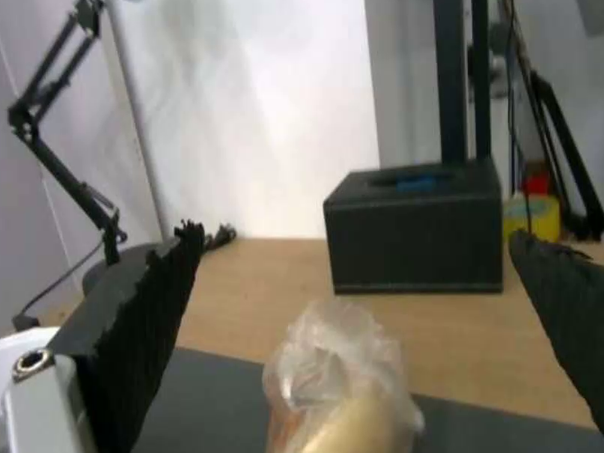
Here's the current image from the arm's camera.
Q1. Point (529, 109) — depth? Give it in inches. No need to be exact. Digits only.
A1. 79

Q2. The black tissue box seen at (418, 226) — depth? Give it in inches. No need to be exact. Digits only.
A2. 16

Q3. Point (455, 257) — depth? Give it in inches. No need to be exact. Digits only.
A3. 15

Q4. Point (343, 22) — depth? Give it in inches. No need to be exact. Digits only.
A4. 21

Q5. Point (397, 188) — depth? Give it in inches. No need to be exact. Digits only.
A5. 17

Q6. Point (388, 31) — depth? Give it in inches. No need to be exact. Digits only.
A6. 23

